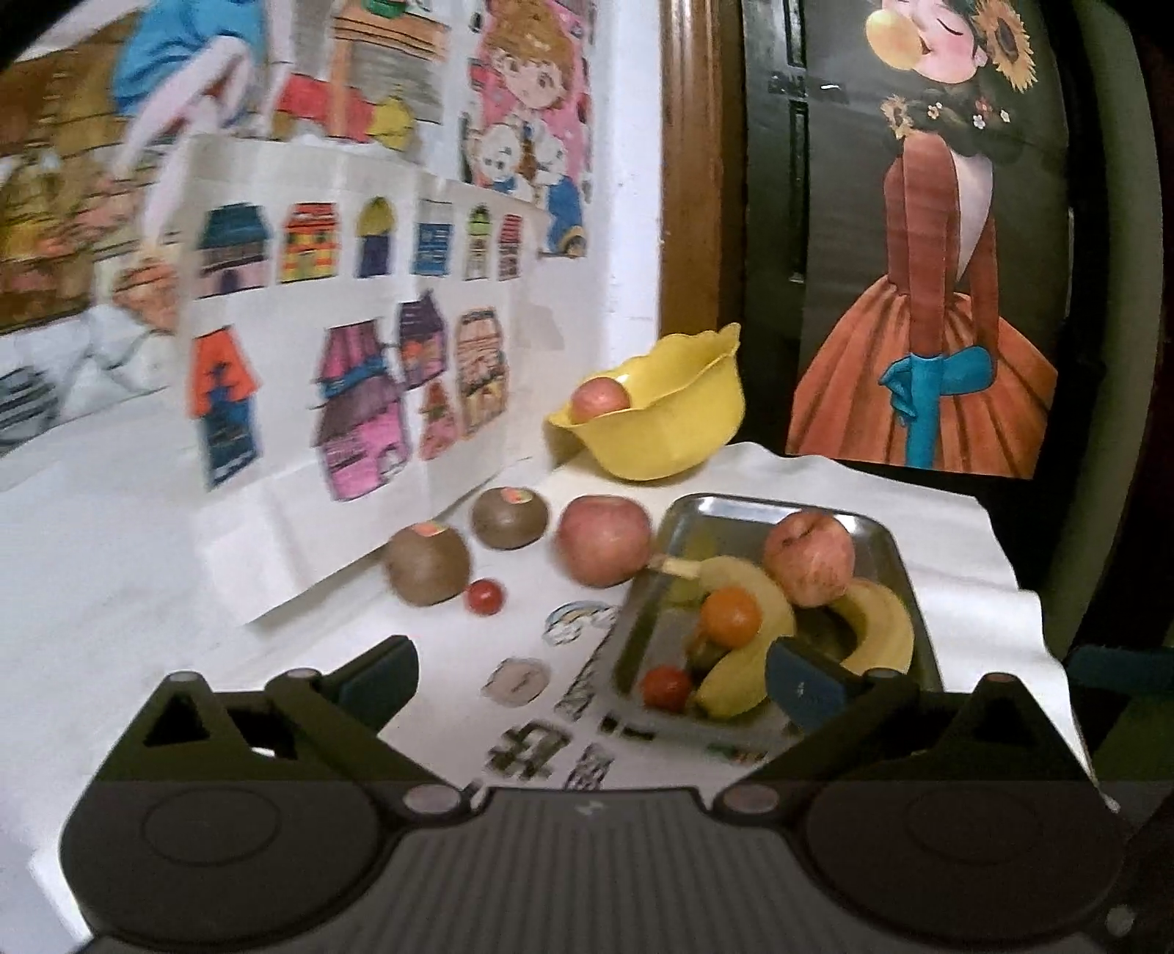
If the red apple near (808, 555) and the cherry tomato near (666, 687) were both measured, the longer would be the red apple.
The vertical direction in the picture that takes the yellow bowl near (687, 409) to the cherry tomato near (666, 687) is down.
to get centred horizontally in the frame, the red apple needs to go left.
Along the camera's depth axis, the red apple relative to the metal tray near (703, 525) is closer.
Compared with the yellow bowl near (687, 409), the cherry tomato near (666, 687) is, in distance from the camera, closer.
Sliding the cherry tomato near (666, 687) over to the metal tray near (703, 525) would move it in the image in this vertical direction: up.
